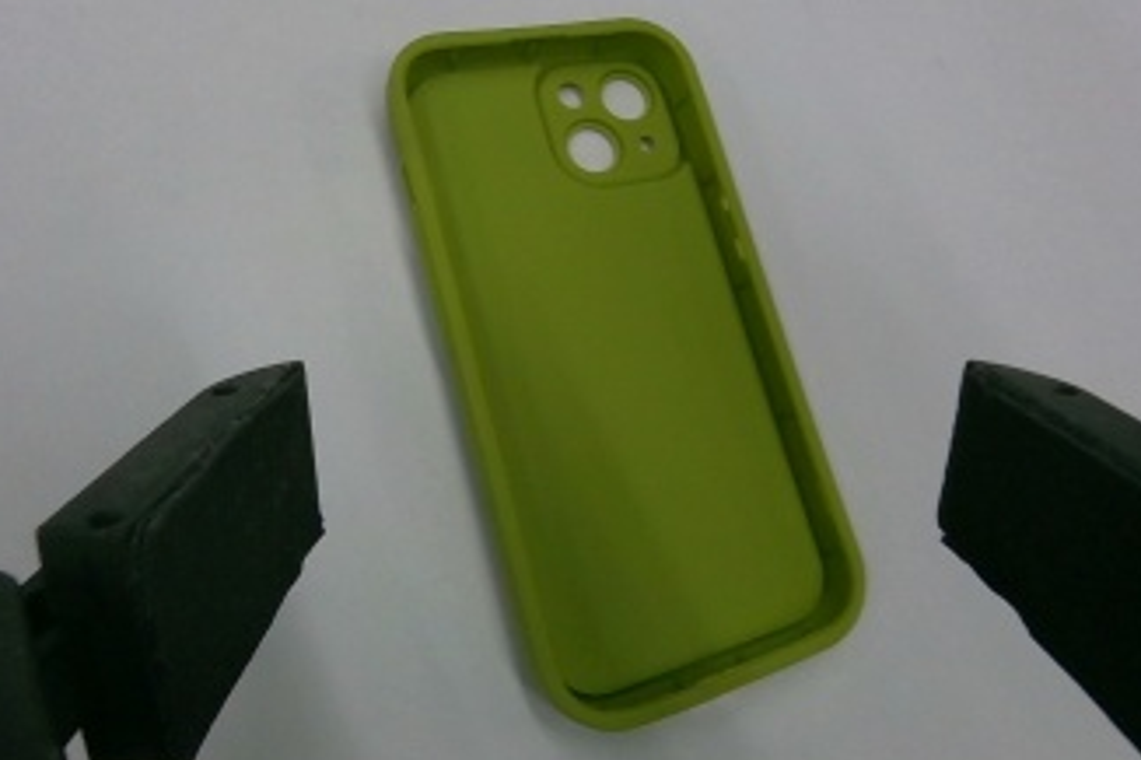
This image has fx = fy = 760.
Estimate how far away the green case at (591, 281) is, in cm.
17.2
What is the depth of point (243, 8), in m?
0.179
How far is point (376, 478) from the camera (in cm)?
16.0
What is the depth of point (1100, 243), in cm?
22.9
